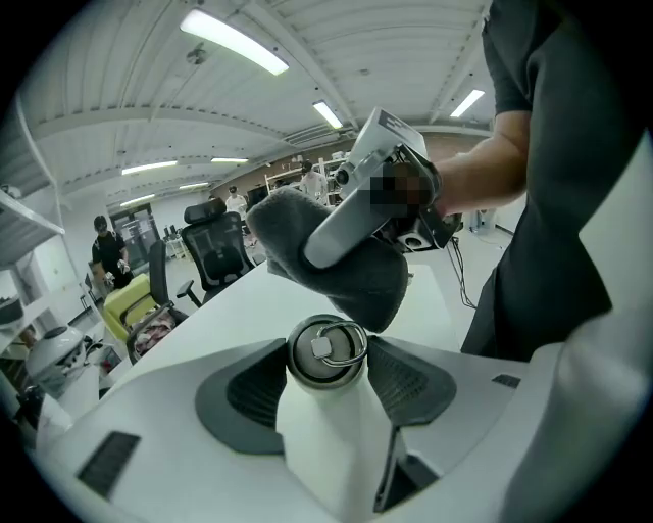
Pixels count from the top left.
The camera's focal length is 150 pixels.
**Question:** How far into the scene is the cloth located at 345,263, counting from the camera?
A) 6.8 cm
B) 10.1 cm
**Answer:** B) 10.1 cm

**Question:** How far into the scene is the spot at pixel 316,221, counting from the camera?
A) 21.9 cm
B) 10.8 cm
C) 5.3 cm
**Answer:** B) 10.8 cm

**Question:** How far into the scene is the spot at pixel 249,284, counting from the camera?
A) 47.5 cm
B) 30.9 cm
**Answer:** A) 47.5 cm

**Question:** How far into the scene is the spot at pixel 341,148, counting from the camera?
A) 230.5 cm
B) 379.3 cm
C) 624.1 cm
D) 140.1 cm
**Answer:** B) 379.3 cm

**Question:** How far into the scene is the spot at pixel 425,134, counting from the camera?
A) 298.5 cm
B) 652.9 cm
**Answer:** A) 298.5 cm

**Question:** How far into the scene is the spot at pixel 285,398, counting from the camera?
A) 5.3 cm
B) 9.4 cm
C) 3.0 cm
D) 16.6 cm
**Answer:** D) 16.6 cm

